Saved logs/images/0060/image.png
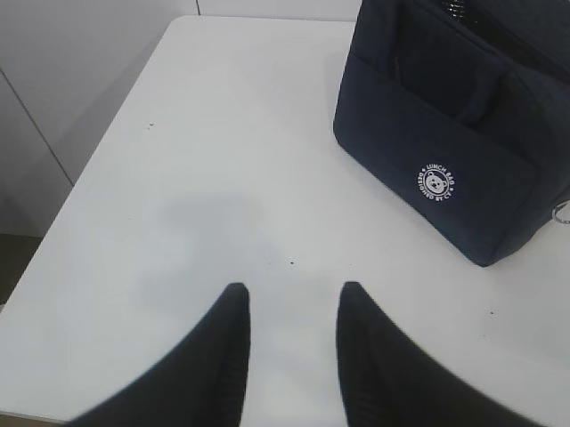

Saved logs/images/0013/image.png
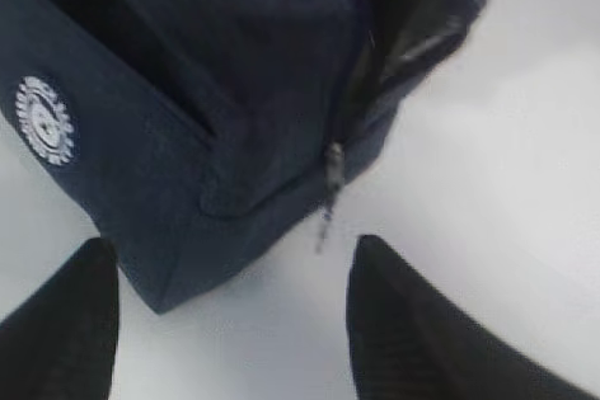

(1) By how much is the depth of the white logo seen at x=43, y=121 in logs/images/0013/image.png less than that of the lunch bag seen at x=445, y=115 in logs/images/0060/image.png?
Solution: 10 centimetres.
